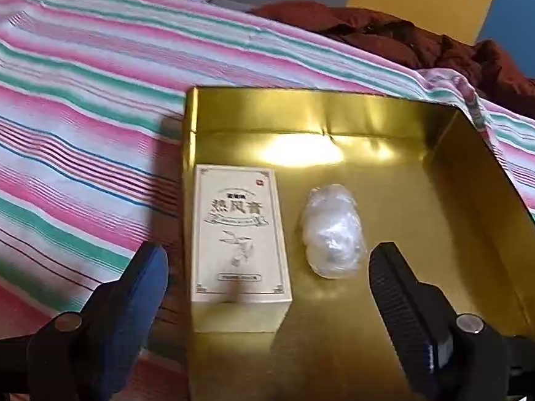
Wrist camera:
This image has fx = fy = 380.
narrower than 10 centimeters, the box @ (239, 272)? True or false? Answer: true
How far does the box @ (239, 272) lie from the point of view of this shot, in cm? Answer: around 18.5 centimeters
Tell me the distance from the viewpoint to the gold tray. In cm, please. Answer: around 18.8 centimeters
